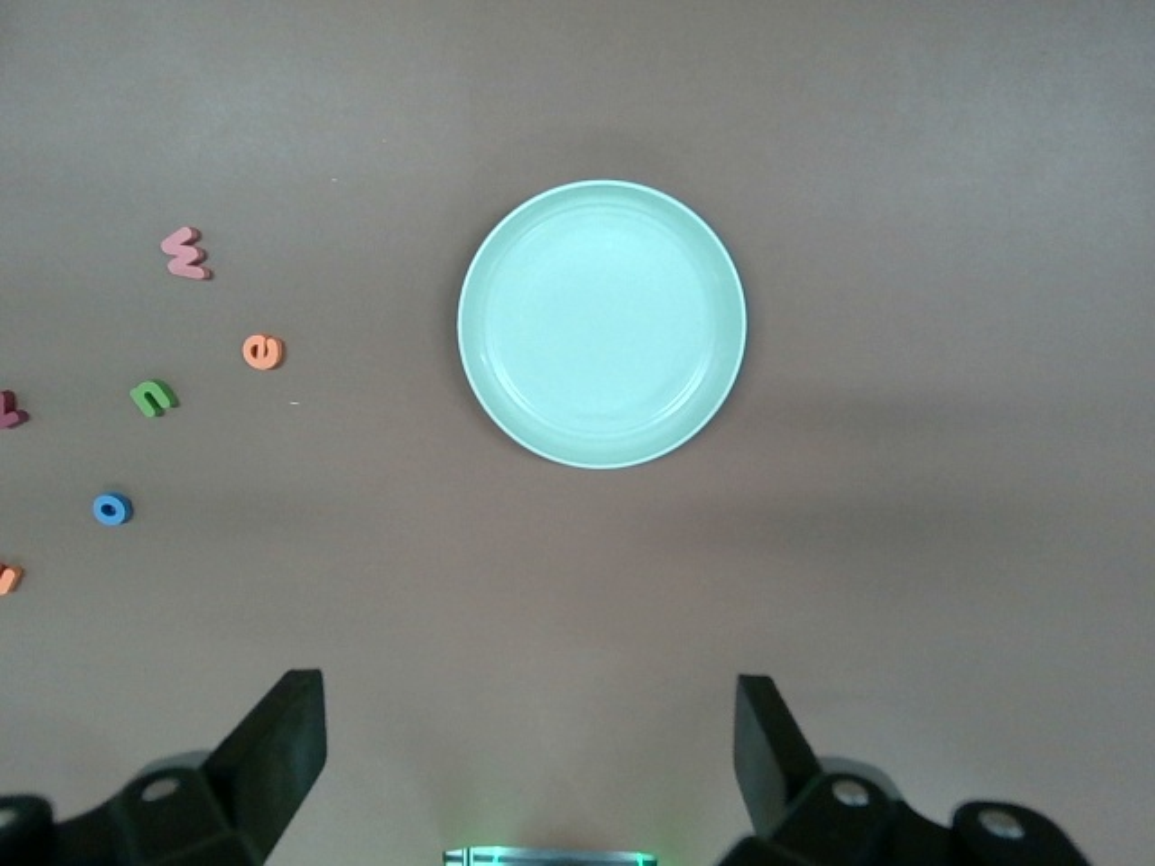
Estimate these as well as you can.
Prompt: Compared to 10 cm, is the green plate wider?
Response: Yes.

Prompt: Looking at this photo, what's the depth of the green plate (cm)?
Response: Around 50 cm.

